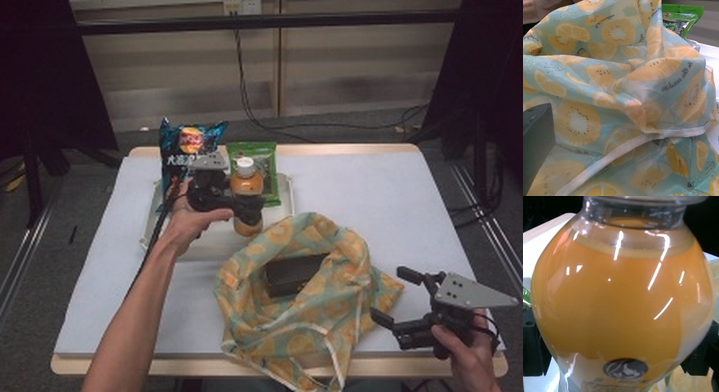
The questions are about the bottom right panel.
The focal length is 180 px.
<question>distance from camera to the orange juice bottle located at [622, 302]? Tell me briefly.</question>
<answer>5.4 cm, roughly.</answer>
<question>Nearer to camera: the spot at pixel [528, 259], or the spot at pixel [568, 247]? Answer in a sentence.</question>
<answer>That would be the spot at pixel [568, 247].</answer>
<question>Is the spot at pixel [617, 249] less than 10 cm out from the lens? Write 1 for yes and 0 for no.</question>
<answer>1</answer>
